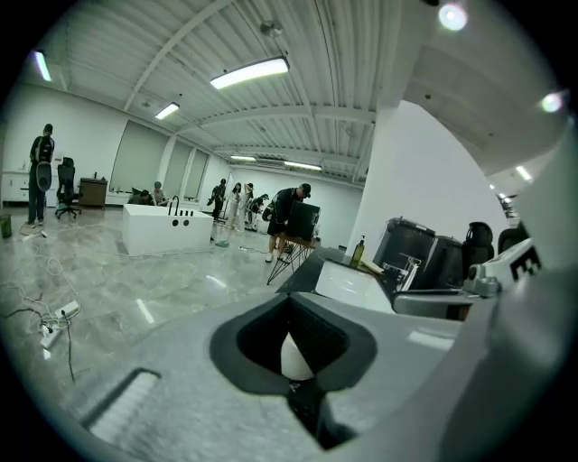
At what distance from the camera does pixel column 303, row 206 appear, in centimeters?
189.5
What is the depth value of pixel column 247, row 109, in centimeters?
229.6
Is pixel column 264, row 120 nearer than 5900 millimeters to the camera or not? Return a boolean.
true
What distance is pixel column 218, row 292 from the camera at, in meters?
1.402
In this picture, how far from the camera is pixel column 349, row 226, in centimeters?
413.0
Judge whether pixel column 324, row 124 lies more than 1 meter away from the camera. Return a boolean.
true
